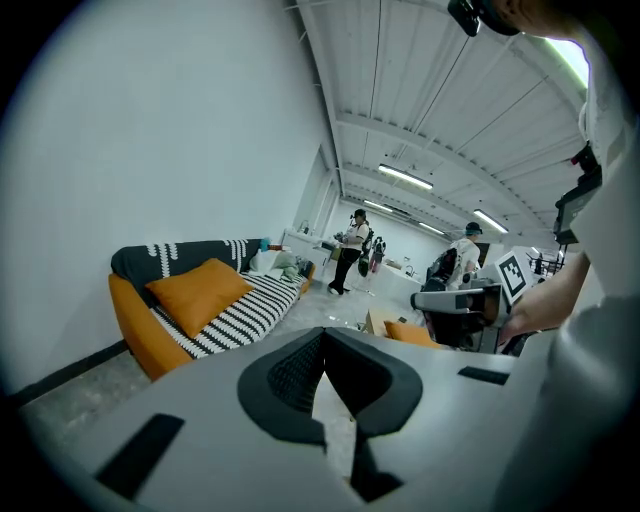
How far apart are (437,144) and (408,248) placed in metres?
2.98

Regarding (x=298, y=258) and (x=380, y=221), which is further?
(x=380, y=221)

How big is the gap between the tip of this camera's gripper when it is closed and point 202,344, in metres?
0.70

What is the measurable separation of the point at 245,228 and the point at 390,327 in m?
1.41

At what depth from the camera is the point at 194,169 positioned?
2.092 ft

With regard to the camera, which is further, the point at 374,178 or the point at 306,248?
the point at 374,178

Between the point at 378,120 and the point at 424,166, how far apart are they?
126.8cm

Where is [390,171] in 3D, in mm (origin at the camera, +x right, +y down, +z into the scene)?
(1274, -1521, 2405)

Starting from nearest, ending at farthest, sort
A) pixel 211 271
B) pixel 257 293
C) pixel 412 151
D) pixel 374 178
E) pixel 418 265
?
pixel 211 271 < pixel 257 293 < pixel 412 151 < pixel 374 178 < pixel 418 265

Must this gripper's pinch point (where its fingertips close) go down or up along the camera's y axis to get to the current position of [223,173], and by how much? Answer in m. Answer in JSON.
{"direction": "up", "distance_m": 0.604}

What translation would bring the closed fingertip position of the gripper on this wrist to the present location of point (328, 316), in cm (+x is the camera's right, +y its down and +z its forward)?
(8.9, 69.8, 164.7)

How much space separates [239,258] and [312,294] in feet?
4.08

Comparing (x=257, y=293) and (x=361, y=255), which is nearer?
(x=257, y=293)

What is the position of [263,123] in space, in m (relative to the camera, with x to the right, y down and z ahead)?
(-0.455, -1.051, 0.938)

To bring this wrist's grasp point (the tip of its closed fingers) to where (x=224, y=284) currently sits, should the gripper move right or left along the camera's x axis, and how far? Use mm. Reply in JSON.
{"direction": "left", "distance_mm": 545}

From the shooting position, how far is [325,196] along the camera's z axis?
11.541 ft

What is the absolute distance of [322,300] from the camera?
209.3 centimetres

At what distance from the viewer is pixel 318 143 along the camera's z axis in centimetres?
201.8

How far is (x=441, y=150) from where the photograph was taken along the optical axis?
1.54m

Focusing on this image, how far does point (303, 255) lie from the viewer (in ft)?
6.96

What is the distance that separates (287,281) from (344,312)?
1.03 m

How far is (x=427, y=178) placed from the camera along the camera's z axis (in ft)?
8.41

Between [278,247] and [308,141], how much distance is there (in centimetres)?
146.8

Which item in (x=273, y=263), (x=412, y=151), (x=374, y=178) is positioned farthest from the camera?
(x=374, y=178)

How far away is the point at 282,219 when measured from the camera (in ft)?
6.36

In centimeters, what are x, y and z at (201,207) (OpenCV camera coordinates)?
(-75.0, -29.9, 78.6)

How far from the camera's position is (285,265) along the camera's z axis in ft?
4.73
